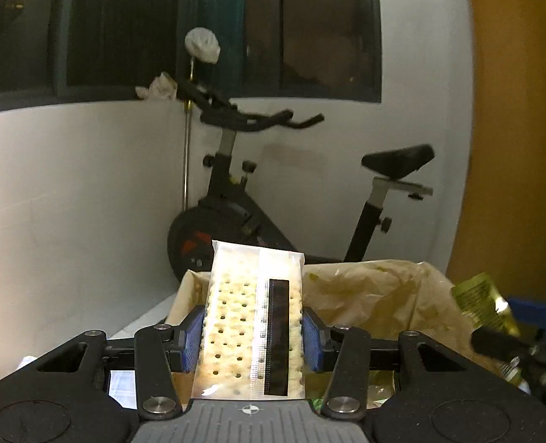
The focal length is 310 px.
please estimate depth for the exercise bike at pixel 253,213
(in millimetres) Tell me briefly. The depth is 1190 millimetres.
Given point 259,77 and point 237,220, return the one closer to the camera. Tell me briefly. Point 237,220 sits closer.
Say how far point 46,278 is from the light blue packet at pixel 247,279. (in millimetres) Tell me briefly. I don't see any light blue packet in this image.
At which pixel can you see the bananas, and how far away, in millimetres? I'd need a view that shows the bananas, and this one doesn't.
